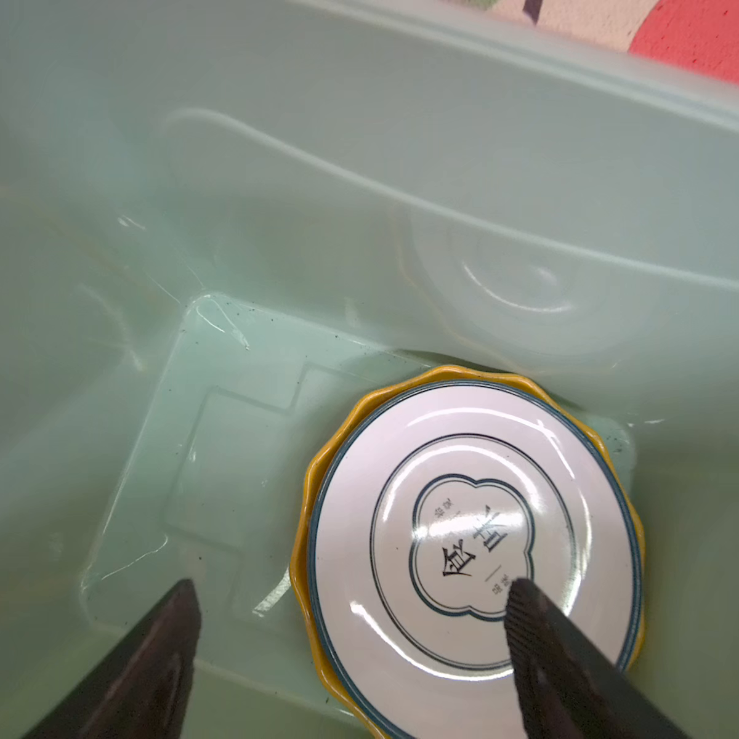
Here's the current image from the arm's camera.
The gripper lines up with the white green-rimmed plate at column 473, row 544 by moving to the right.
For the yellow scalloped plate at column 307, row 512 to get to the white green-rimmed plate at column 473, row 544, it must be dragged across the image to the right.
